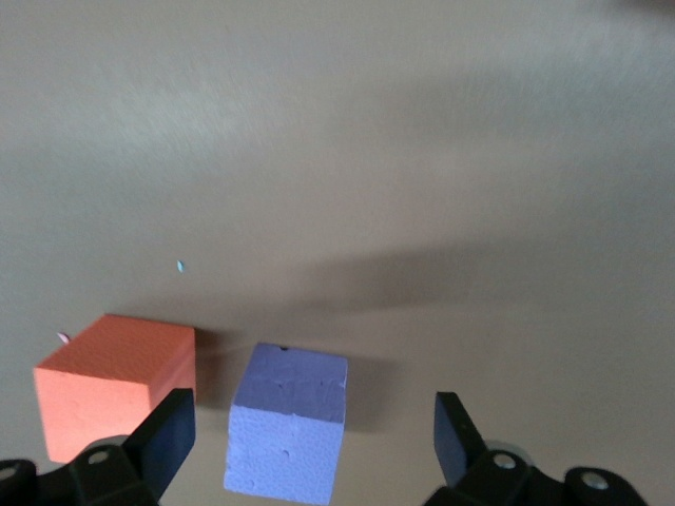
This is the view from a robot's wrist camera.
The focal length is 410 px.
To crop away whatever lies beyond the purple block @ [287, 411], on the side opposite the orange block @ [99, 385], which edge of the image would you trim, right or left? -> right
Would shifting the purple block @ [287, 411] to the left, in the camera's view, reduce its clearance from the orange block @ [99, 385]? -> yes
